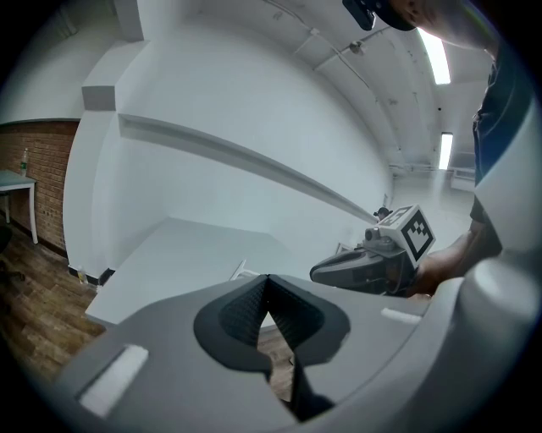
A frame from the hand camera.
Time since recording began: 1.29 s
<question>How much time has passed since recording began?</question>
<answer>1.29 s</answer>
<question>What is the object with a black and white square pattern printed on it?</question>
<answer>A white box-shaped marker</answer>
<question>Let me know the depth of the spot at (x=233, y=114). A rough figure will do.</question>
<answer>Approximately 3 feet.</answer>
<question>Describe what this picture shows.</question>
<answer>A wide-angle view from a gripper with dark fingers shows a white-walled room with a pale table, a wooden floor and a person at the right holding a device with a black and white marker on it.</answer>
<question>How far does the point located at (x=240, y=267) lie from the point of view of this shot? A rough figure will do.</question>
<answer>Approximately 2 feet.</answer>
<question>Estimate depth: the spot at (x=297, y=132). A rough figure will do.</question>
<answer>Approximately 4 feet.</answer>
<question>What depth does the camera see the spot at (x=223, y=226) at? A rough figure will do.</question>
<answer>Approximately 4 feet.</answer>
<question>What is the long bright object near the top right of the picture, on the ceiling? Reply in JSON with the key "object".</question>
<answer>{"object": "ceiling light"}</answer>
